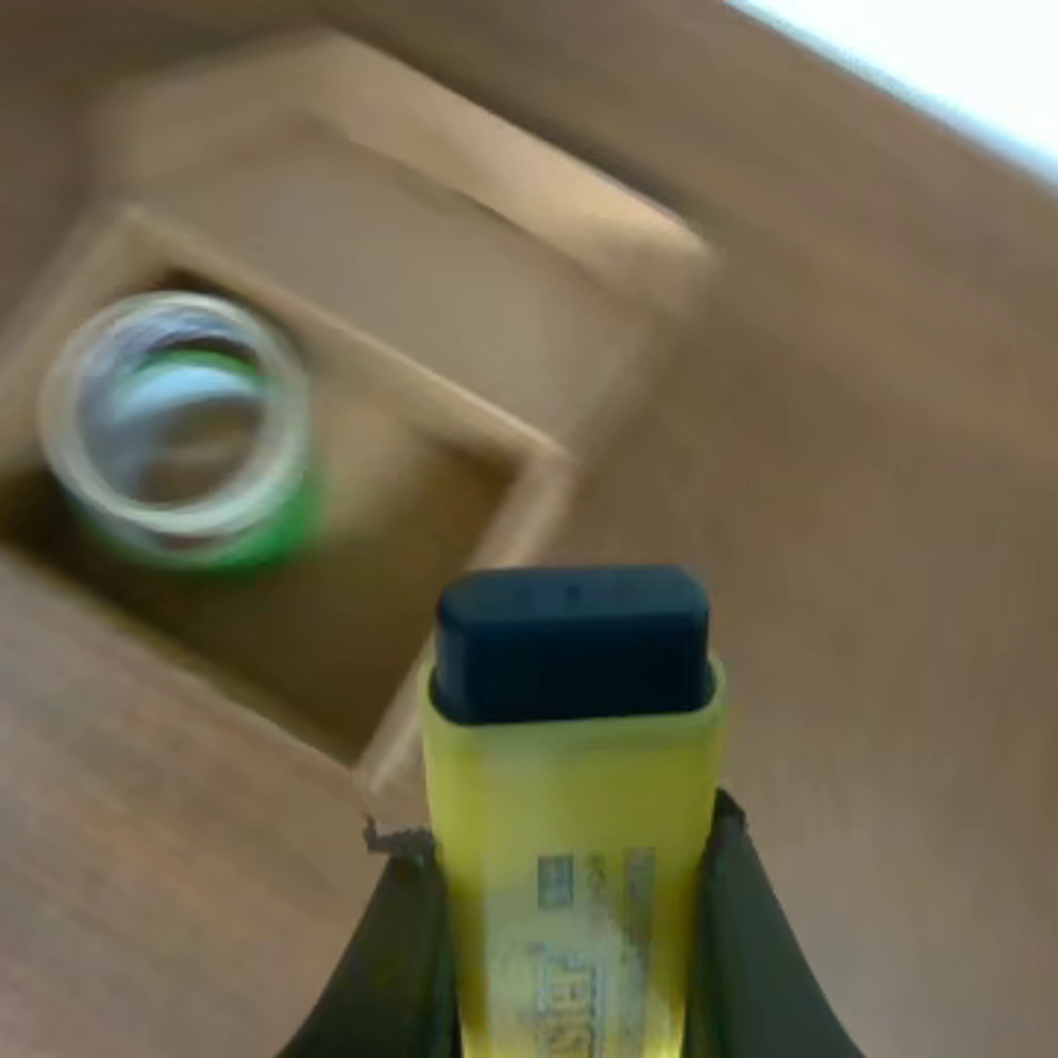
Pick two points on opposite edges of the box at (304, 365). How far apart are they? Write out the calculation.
True size ~ 28.9 cm
Opposite edges: (139, 637), (466, 100)
Size in the image = sqrt((466 - 139)**2 + (637 - 100)**2) = 629 px
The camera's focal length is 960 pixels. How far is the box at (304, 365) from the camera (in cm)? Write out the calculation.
Depth = focal length * true size / size in the image = 960 * 28.9 / 629 = 44.1 cm
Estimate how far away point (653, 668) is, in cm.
7.5
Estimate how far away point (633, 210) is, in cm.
44.3
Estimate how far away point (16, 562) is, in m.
0.417
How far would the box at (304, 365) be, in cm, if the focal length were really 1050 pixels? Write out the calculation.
Depth = focal length * true size / size in the image = 1050 * 28.9 / 629 = 48.2 cm
